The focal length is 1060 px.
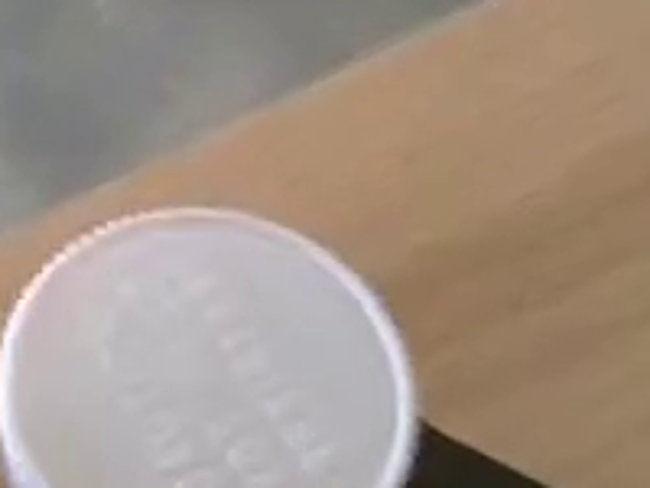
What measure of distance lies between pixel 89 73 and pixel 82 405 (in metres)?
1.440

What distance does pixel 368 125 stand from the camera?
0.537 feet

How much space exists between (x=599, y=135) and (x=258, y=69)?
53.25 inches

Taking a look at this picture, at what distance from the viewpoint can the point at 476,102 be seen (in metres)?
0.169

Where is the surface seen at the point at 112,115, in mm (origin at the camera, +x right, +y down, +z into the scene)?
(-290, -176, 1418)

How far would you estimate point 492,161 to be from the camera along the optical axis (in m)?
0.163

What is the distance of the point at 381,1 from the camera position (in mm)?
1598

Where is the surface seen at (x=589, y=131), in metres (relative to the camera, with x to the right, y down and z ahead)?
(0.037, -0.016, 0.169)

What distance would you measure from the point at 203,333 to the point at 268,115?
9.2 centimetres

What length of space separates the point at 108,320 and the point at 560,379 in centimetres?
8.9

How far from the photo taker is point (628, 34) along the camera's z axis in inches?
7.12

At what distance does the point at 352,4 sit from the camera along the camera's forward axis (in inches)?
62.64

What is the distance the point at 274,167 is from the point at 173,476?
93 millimetres

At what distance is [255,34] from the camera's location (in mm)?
1534

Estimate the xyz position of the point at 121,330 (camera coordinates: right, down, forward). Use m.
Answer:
(-0.014, 0.006, 0.072)

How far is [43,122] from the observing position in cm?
139.5

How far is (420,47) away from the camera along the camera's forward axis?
173mm

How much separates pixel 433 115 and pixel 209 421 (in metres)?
0.104
